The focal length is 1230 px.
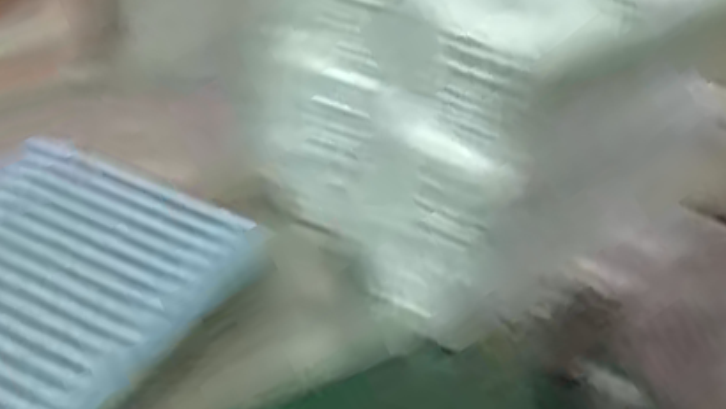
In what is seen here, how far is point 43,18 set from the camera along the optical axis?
2.627m

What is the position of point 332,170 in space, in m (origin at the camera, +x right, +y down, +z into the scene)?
(-0.014, -0.015, 0.539)

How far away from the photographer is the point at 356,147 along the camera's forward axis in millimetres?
525

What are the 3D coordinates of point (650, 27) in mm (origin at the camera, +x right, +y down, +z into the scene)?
(105, -65, 465)

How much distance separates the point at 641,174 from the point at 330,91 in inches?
5.36

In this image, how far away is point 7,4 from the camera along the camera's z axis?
2557 millimetres

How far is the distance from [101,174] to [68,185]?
0.018 metres

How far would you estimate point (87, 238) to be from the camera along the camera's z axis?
52.2 cm

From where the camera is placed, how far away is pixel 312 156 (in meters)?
0.540

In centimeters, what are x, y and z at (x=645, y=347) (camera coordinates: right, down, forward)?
(16.1, 8.3, 73.5)

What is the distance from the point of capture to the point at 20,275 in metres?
0.504

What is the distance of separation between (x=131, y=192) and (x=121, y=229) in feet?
0.079

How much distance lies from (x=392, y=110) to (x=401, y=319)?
8.8 centimetres

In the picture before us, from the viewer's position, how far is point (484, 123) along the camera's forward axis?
0.466 m

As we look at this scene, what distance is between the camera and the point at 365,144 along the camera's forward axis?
0.522 m

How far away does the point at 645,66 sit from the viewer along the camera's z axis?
0.474 meters
